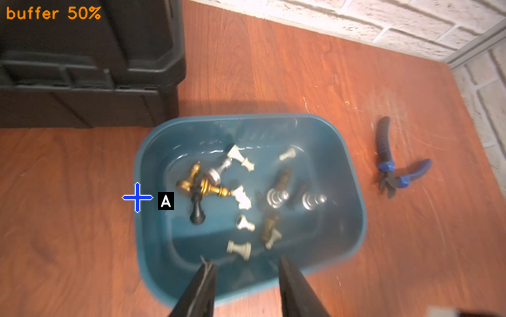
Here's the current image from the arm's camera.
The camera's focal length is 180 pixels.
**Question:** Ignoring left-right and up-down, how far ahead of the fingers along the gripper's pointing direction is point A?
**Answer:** Around 2.5 inches.

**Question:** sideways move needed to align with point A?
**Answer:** Left 3.9 inches.

